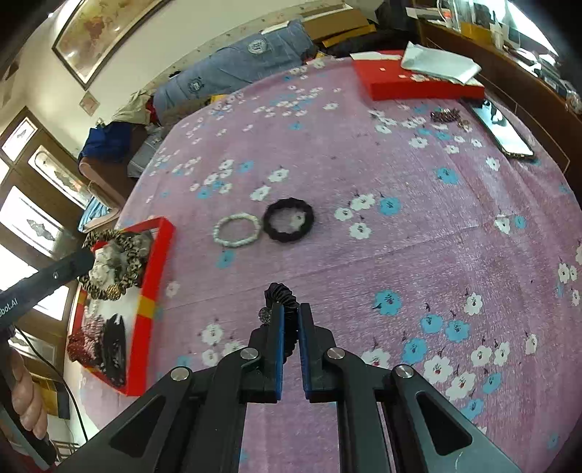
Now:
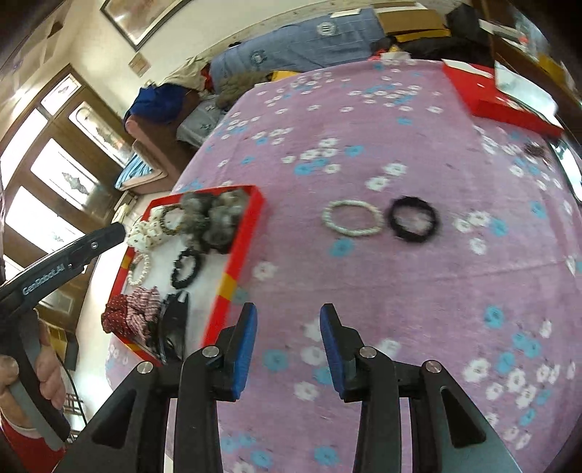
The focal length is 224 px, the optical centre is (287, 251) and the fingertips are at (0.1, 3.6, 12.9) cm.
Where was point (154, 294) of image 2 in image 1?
[99, 321]
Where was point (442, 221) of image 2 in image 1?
[318, 215]
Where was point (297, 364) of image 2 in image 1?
[199, 367]
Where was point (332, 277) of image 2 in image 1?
[218, 287]
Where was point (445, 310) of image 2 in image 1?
[320, 303]
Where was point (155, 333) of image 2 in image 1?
[100, 352]
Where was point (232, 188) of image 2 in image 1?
[147, 222]
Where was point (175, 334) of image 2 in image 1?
[119, 354]
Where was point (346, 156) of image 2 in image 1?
[238, 173]
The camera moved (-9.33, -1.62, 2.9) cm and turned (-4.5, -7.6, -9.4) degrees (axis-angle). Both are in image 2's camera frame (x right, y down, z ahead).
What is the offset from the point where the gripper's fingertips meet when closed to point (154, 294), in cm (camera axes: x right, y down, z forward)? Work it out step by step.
Same point in image 1: (99, 321)
Lens distortion: too large to triangulate
Estimated depth ≈ 26.5 cm
Right of the camera ≈ -18.4 cm
Down from the camera ≈ 5.9 cm
From the fingertips = (right, down, depth) − fingertips = (-18.4, 5.9, 26.5) − (0.1, 3.6, 12.9) = (-18.5, 2.3, 13.6) cm
Is that point where the fingertips would close? no
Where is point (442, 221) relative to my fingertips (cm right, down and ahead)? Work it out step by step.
Same point in image 1: (318, 215)
Lens distortion: too large to triangulate
Estimated depth ≈ 19.4 cm
Right of the camera ≈ 16.4 cm
Down from the camera ≈ -3.1 cm
From the fingertips = (right, down, depth) − fingertips = (16.4, -3.1, 19.4) − (0.1, 3.6, 12.9) = (16.3, -6.7, 6.5) cm
Is that point where the fingertips would close? no
